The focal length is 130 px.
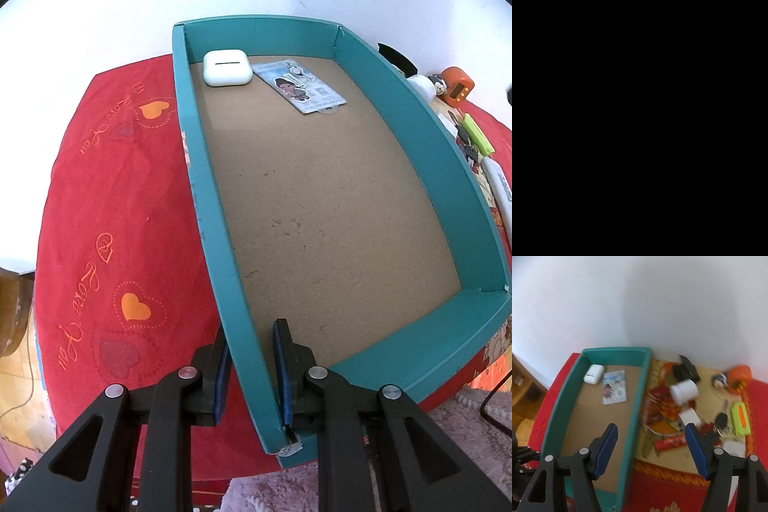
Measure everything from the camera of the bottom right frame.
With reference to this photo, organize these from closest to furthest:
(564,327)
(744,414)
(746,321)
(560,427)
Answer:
(746,321) → (744,414) → (560,427) → (564,327)

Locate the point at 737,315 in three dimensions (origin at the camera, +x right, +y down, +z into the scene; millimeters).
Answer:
(166, -126, 157)

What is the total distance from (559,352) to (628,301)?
38.9cm

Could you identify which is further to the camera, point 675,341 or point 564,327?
point 564,327

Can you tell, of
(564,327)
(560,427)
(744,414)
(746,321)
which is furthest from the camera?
(564,327)

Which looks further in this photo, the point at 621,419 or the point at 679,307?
the point at 621,419

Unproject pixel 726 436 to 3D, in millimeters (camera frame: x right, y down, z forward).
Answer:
(159, 95, 186)

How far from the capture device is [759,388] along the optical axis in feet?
0.713

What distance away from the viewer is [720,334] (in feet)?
0.652

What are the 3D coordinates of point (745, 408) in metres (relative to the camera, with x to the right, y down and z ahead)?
(0.221, 0.047, 0.204)

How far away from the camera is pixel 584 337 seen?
34.3 centimetres

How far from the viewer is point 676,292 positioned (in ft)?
0.577

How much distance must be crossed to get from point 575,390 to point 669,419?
0.719ft

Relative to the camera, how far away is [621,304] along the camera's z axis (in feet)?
0.746

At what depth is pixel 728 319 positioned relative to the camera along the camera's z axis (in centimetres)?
17.2

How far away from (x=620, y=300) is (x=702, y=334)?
0.572 ft

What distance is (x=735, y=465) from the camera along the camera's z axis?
0.053 metres

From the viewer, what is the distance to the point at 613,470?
0.193 meters

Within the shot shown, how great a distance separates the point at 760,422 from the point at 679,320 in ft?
0.883

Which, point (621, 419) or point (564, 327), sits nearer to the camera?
point (621, 419)

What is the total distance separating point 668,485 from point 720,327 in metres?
0.293

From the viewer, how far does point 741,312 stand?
14.7 centimetres

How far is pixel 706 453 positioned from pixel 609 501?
213 mm
